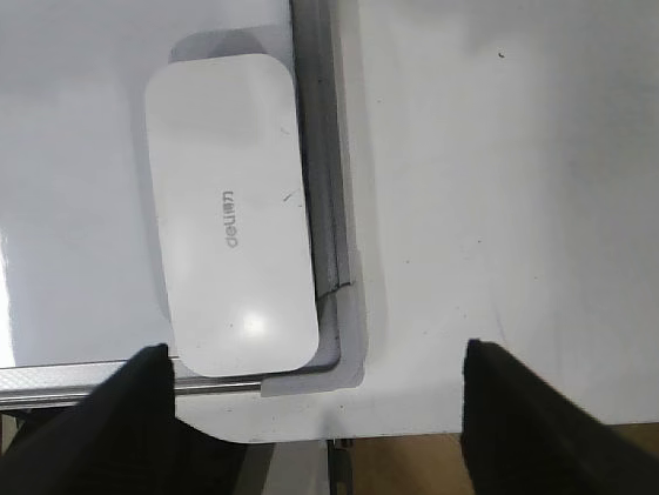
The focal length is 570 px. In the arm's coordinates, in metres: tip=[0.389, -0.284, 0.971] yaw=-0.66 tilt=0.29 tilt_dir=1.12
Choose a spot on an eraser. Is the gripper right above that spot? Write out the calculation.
Eraser: pixel (233, 231)
Where the gripper would land: (328, 271)
Error right in the picture ≈ -0.038 m
Error up in the picture ≈ 0.021 m
Picture right, in the arm's axes = (cos(yaw), sin(yaw)) = (cos(-0.66), sin(-0.66)) = (0.790, -0.613)
Picture up, in the arm's axes = (-sin(yaw), cos(yaw)) = (0.613, 0.790)
Move = error right × picture right + error up × picture up = -0.038 × (0.790, -0.613) + 0.021 × (0.613, 0.790) = (-0.017, 0.040) m
New position = tip + move = (0.389, -0.284) + (-0.017, 0.040) = (0.372, -0.244) m
Length of the move = √((-0.017)² + 0.040²) = 0.043 m
Lined up (within 0.02 m)? 0.043 ≥ 0.02, so no
